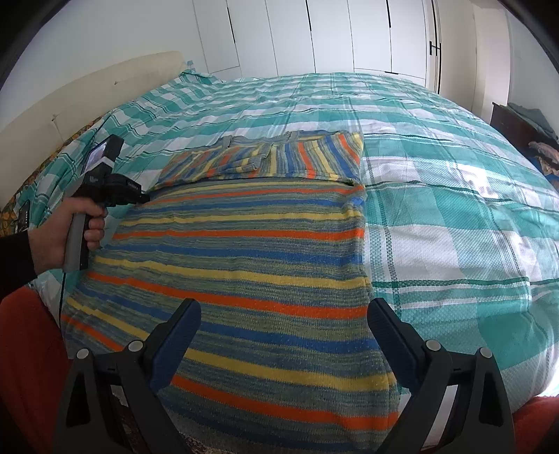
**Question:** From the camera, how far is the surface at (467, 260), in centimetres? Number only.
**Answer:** 16.1

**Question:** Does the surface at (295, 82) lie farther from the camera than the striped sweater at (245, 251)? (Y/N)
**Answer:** Y

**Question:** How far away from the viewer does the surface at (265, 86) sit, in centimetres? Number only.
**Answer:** 101.4

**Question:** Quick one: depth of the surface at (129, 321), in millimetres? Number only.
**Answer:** 162

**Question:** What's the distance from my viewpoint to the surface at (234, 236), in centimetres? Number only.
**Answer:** 22.5

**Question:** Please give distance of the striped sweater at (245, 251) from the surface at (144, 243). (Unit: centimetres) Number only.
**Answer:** 15.2

